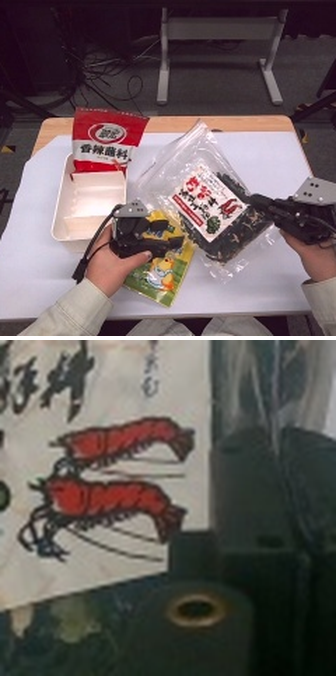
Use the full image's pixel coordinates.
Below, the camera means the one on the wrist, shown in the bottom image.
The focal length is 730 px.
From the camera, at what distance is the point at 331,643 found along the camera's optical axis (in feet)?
0.265

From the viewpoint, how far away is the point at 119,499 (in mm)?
123

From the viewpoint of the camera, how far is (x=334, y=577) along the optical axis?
0.079 meters

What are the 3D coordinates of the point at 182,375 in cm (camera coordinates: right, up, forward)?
(0.3, 2.3, 12.5)

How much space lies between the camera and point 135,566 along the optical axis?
4.49 inches

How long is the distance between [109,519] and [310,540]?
4.8 centimetres

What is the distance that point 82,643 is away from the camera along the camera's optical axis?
116 mm

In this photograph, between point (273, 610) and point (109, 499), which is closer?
point (273, 610)

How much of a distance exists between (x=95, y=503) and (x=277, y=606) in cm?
5.5

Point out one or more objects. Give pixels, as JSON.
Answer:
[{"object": "clear seaweed bag", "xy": [72, 368]}]

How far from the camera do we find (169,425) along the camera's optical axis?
122mm

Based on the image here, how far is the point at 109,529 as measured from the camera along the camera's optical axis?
122mm

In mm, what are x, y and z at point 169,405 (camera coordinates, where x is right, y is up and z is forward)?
(0, 18, 124)

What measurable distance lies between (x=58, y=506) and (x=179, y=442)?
2.9cm

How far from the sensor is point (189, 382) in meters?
0.123
